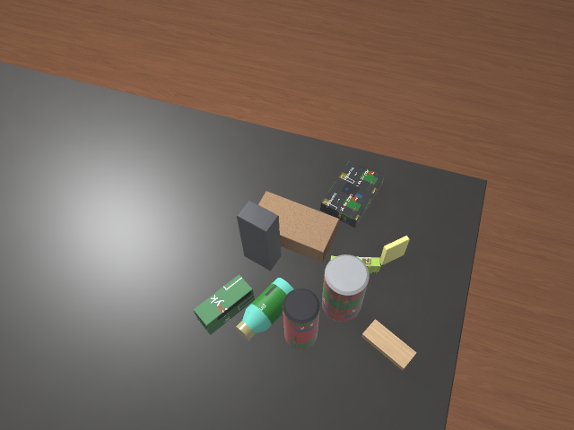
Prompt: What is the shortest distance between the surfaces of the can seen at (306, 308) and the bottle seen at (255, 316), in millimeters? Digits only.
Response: 14

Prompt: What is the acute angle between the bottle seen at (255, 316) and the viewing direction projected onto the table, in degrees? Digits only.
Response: 45

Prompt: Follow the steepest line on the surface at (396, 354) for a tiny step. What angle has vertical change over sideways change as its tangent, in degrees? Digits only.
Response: 1

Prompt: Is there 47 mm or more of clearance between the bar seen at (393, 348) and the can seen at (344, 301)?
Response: no

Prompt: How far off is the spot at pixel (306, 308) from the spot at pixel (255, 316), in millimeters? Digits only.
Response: 120

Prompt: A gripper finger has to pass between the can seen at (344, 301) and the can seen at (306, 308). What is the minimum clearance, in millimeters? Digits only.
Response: 27

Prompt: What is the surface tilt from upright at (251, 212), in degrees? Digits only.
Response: 90

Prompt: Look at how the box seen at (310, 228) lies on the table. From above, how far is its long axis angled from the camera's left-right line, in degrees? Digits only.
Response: 25

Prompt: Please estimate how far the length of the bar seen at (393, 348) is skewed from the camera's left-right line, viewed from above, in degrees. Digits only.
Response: 43

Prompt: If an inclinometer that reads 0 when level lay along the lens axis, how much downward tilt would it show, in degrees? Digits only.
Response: 60

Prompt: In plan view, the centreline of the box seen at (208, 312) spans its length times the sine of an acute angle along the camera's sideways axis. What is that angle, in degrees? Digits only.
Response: 51

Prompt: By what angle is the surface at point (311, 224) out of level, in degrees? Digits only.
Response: 0

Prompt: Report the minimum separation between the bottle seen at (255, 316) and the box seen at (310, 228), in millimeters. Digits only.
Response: 69

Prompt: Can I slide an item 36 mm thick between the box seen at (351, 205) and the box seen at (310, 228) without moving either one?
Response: no

